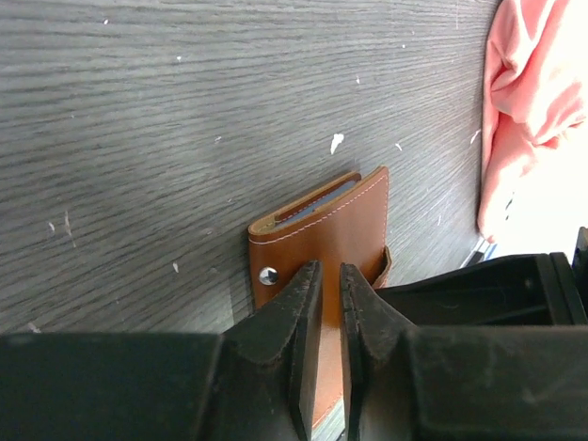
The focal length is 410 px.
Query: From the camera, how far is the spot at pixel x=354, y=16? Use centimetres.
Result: 15.1 centimeters
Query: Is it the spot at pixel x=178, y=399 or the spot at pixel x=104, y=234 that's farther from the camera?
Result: The spot at pixel x=104, y=234
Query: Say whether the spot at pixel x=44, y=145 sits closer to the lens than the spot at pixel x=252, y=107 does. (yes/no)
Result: Yes
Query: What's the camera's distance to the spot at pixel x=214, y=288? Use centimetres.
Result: 12.8 centimeters
